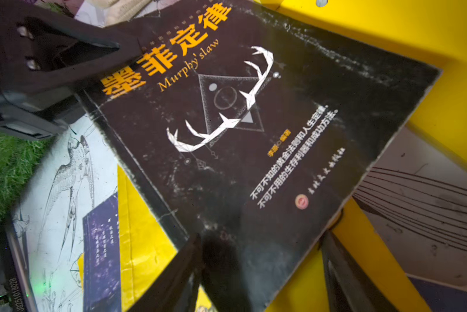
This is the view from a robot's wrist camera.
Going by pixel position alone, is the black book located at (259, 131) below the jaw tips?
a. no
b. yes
a.

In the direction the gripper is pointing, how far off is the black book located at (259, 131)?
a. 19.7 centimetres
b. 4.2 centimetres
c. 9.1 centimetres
b.

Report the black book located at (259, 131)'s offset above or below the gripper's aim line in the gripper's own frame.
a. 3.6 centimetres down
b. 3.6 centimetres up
b.

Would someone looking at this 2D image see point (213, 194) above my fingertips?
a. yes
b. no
a.

